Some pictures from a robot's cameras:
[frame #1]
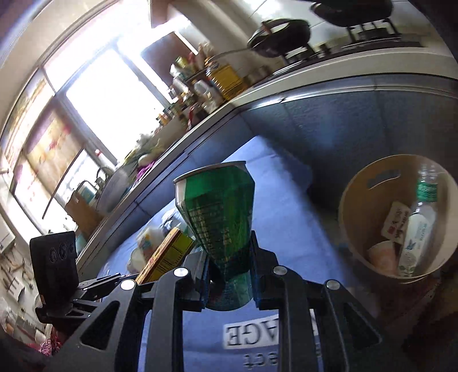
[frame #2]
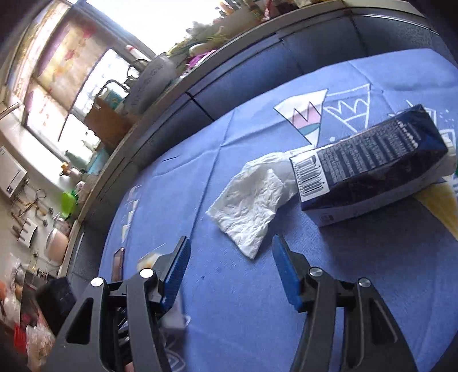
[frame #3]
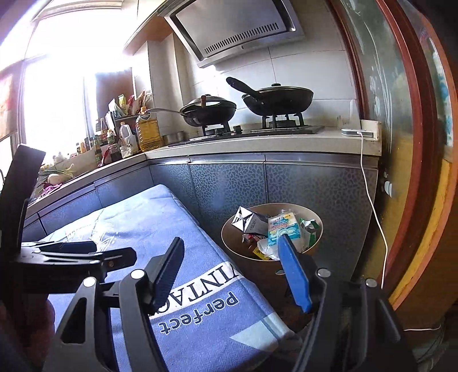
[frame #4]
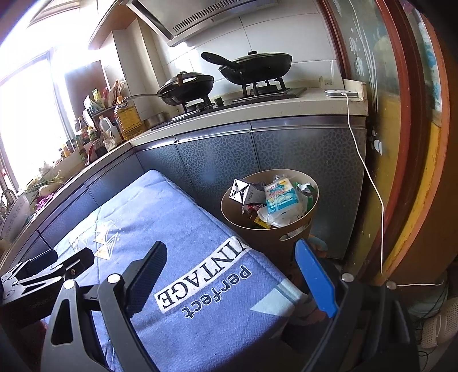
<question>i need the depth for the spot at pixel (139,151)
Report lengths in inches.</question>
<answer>Around 36.4 inches.</answer>
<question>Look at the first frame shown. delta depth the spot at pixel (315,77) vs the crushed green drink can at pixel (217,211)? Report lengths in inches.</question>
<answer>Around 10.2 inches.</answer>
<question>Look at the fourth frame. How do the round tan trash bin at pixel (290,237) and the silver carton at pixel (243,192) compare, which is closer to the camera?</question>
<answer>The round tan trash bin.</answer>
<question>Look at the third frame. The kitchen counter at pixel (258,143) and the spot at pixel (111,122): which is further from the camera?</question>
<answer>The spot at pixel (111,122).</answer>
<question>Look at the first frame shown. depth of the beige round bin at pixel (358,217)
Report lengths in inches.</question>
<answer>Around 9.3 inches.</answer>
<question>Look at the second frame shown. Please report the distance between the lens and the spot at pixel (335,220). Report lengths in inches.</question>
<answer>Around 4.5 inches.</answer>
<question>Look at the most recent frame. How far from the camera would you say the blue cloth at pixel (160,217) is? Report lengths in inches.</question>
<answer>Around 13.0 inches.</answer>
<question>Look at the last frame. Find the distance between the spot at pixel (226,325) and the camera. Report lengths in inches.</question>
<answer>Around 6.3 inches.</answer>
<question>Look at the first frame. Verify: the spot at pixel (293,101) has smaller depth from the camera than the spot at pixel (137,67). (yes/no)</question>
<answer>Yes.</answer>
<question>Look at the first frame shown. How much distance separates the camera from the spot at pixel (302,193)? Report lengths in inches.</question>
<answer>Around 10.1 inches.</answer>
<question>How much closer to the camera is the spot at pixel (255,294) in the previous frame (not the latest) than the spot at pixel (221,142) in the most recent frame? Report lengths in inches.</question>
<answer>17.7 inches.</answer>
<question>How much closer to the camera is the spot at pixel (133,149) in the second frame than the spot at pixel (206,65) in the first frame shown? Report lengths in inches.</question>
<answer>14.8 inches.</answer>
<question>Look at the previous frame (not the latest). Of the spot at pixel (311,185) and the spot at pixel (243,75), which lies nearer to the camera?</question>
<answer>The spot at pixel (311,185).</answer>
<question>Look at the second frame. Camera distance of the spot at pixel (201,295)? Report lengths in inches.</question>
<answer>Around 6.7 inches.</answer>
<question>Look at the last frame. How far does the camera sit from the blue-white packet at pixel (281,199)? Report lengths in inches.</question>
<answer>Around 13.1 inches.</answer>
